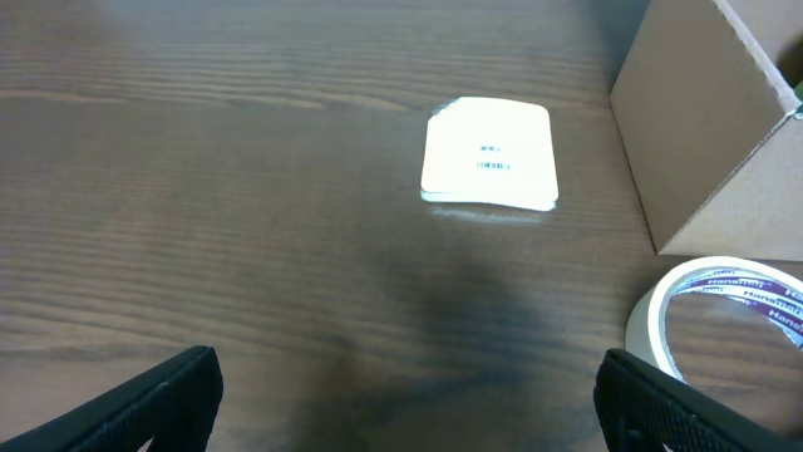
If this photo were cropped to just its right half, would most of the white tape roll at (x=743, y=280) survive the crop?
Yes.
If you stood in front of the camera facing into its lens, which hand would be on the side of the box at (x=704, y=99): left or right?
Left.
